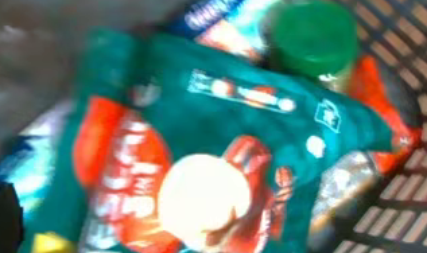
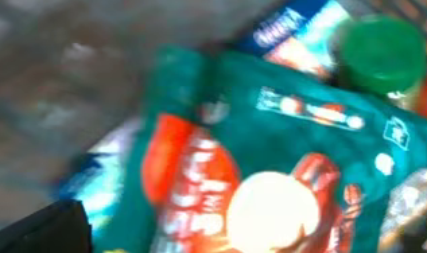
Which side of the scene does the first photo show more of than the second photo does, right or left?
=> Right.
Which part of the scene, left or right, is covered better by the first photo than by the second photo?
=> Right.
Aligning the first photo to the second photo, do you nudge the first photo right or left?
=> Right.
